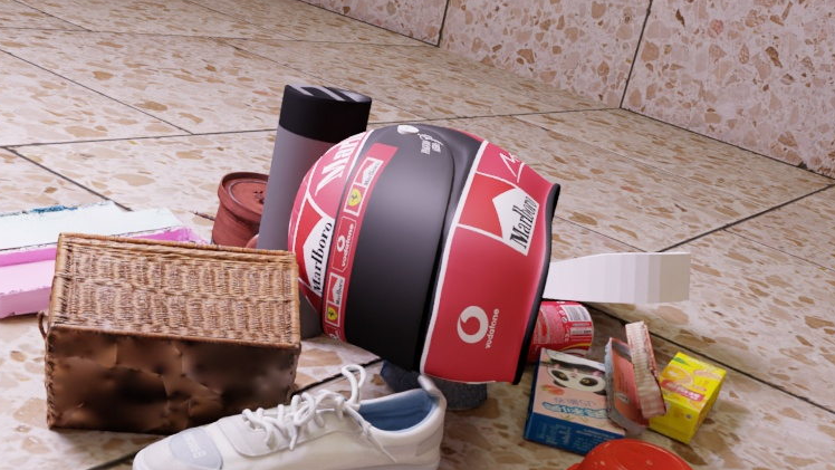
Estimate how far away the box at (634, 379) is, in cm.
99.5
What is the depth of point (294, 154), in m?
0.955
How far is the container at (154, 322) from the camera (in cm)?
80.0
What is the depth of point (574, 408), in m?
0.971
